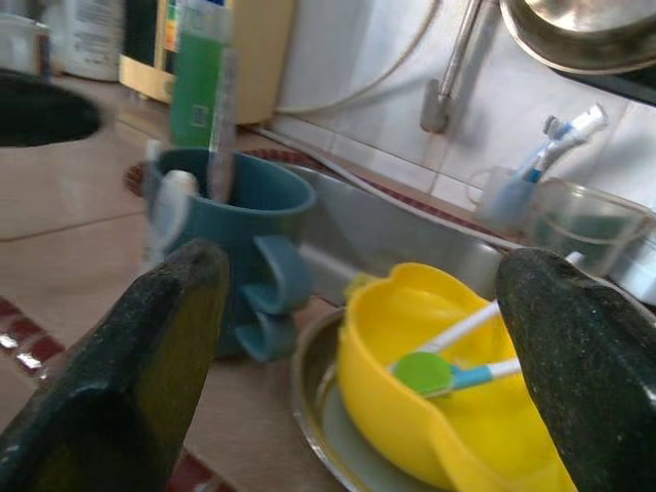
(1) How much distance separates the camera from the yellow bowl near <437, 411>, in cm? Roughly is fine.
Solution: about 14 centimeters
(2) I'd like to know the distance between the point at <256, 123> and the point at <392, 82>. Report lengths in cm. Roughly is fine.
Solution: about 23 centimeters
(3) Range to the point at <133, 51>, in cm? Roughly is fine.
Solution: about 65 centimeters
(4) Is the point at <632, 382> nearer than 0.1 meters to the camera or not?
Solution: yes
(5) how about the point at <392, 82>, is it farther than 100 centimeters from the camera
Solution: no
